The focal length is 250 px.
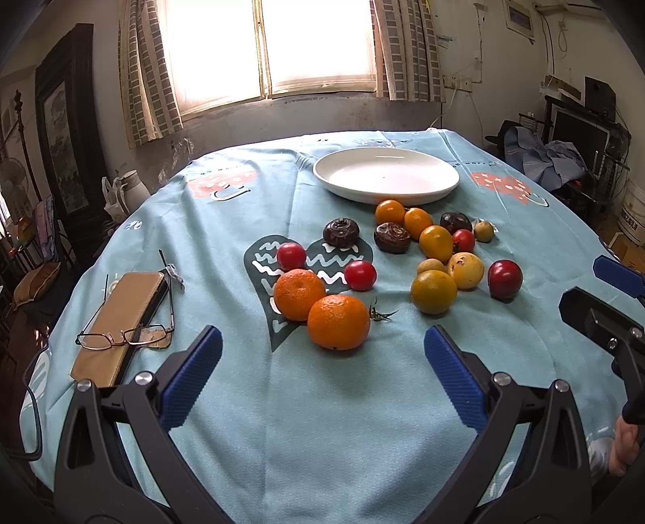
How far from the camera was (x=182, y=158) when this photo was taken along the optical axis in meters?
1.057

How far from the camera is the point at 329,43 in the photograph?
880 millimetres

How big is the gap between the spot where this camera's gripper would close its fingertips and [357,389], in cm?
6.8

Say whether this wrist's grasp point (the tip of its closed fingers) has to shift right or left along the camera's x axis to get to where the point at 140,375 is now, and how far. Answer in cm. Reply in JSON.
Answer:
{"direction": "left", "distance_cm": 6.3}

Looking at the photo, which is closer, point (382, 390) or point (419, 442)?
point (419, 442)

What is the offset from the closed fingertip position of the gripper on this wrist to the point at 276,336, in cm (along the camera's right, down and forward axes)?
(-3.8, 3.2, 6.4)

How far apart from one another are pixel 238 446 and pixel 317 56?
1.364 meters

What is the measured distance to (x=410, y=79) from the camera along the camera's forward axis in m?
0.830

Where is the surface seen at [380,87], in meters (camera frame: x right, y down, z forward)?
(0.265, -0.778, 0.926)

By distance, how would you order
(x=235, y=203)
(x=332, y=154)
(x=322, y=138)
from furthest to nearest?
(x=322, y=138) > (x=332, y=154) > (x=235, y=203)

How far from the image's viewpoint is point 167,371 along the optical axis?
6.8 cm

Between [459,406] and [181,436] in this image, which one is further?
[181,436]

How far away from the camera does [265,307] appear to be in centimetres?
22.0

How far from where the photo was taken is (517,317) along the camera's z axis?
173 millimetres

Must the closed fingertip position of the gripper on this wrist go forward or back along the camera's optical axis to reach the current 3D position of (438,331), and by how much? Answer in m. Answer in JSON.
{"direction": "back", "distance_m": 0.032}

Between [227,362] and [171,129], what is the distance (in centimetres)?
126.6

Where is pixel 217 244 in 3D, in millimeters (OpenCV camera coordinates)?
(-137, -14, 300)

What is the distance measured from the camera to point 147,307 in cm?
21.4

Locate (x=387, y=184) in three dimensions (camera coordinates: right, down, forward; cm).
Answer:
(11.1, -12.3, 40.3)

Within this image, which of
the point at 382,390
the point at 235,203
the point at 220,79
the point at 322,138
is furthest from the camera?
the point at 220,79

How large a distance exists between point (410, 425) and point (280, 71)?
1337 millimetres

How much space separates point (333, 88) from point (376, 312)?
117.8 centimetres

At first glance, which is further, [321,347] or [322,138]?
[322,138]

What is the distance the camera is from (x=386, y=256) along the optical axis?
0.267 metres

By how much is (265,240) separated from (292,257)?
70mm

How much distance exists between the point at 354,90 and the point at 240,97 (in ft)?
1.863

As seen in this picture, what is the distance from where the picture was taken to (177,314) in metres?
0.213
